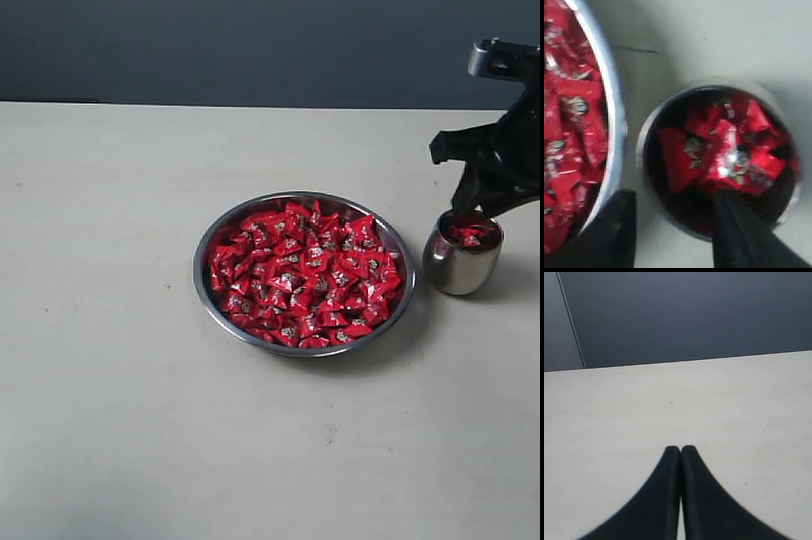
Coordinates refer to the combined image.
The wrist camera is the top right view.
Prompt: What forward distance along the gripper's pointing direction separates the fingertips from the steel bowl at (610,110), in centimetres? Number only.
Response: 9.0

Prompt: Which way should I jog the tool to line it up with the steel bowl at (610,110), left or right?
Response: left

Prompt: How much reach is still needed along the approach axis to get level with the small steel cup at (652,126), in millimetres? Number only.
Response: 45

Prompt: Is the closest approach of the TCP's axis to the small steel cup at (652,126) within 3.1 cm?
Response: Yes.

